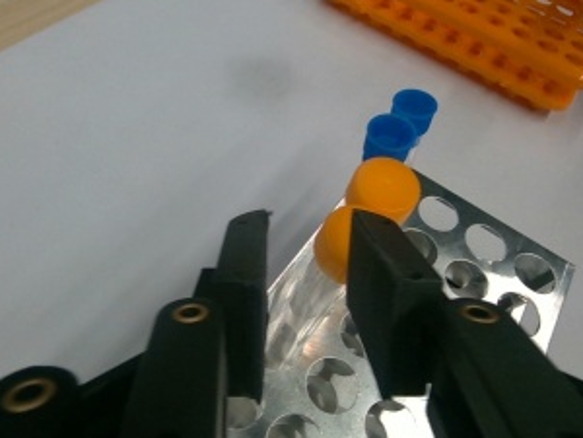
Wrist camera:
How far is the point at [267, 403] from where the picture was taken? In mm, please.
roughly 140 mm
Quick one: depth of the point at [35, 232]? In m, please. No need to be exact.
roughly 0.23 m
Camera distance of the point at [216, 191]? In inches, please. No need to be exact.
roughly 11 in
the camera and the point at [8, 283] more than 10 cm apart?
yes
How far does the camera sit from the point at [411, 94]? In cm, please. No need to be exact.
roughly 16 cm
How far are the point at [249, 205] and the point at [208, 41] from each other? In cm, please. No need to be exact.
roughly 16 cm
